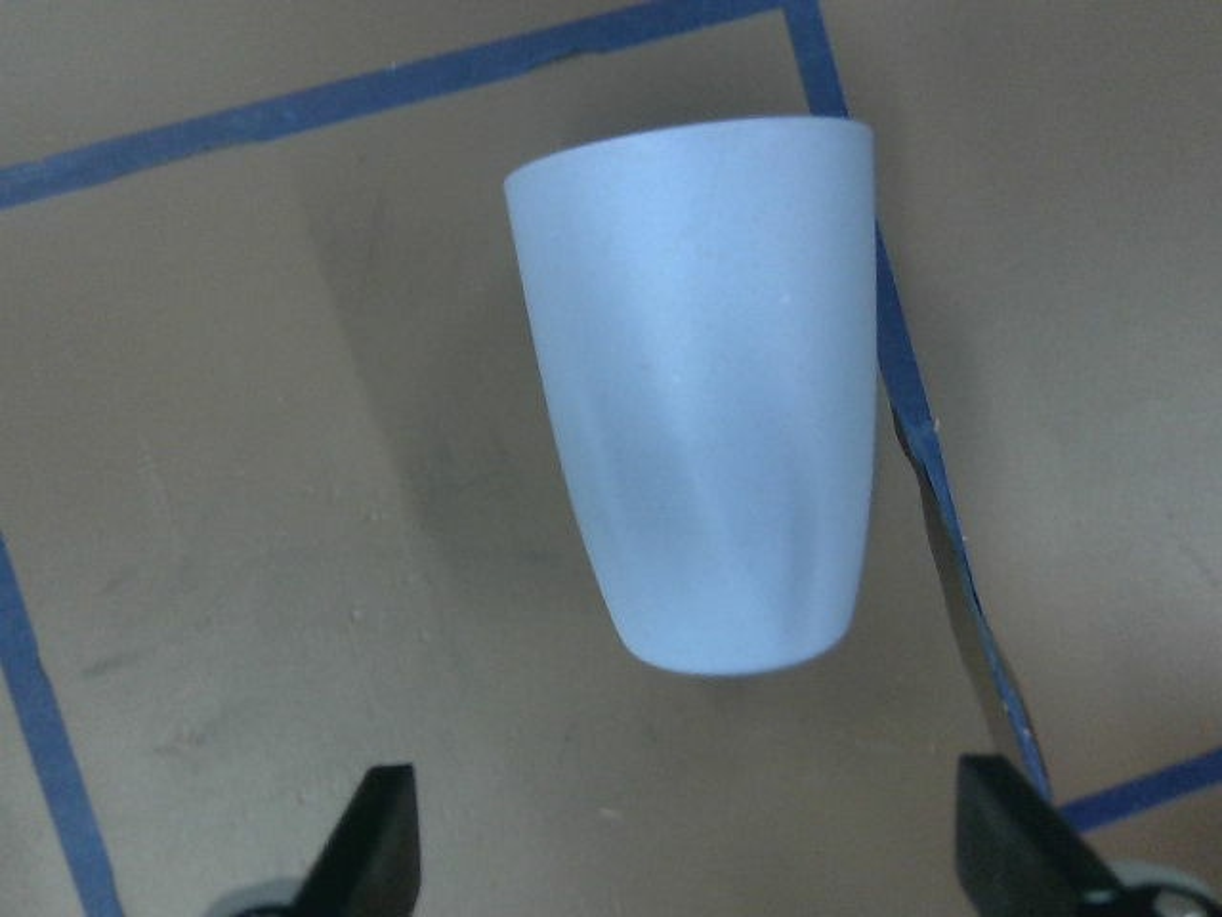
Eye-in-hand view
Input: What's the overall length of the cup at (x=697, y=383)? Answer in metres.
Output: I make the cup at (x=697, y=383) about 0.110 m.
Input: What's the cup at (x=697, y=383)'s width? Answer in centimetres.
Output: It's about 7.1 cm across.
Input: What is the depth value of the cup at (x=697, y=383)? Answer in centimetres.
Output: Roughly 17.5 cm from the viewpoint.
